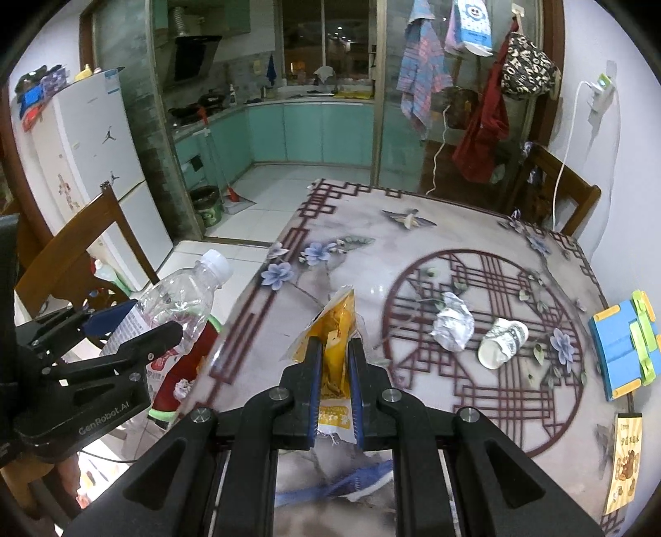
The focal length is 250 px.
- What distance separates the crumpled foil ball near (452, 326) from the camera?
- 31.9 cm.
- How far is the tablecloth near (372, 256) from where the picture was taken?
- 48.8 cm.
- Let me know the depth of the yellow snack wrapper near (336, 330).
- 11.7 cm.
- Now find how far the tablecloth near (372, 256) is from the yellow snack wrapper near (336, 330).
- 38.4 cm.
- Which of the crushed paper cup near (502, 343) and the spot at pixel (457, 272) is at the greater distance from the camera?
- The spot at pixel (457, 272).
